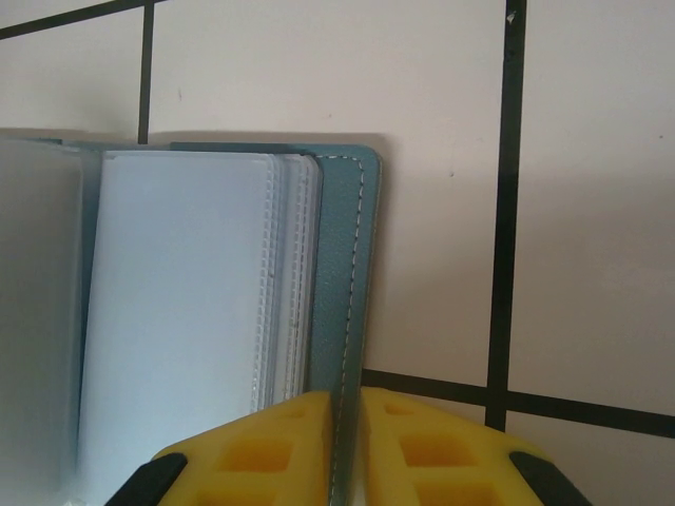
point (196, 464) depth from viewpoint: 61 millimetres
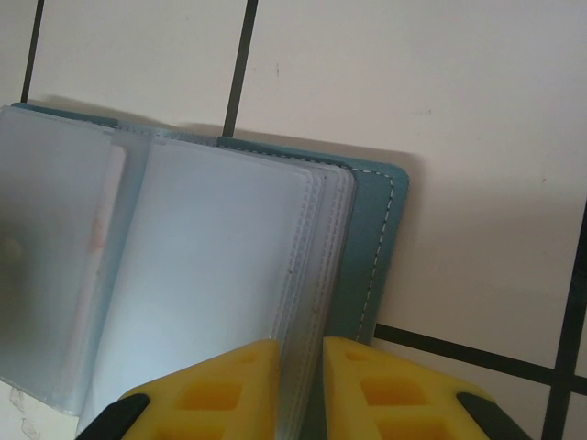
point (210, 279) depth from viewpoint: 100 millimetres
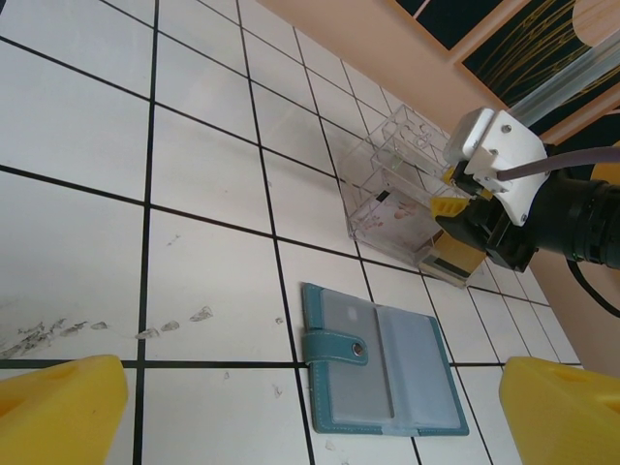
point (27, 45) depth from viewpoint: 245 millimetres
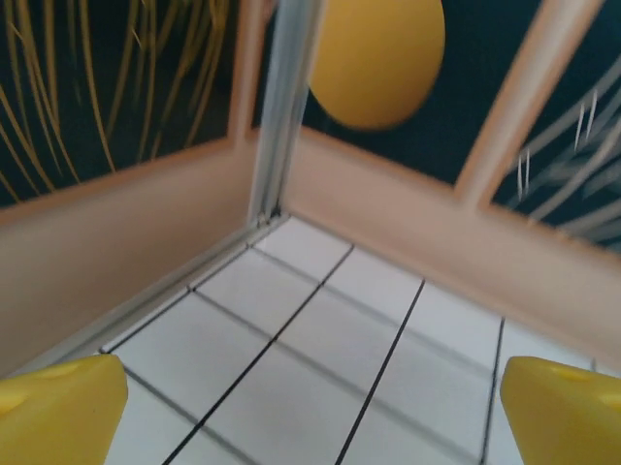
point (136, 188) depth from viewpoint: 345 millimetres
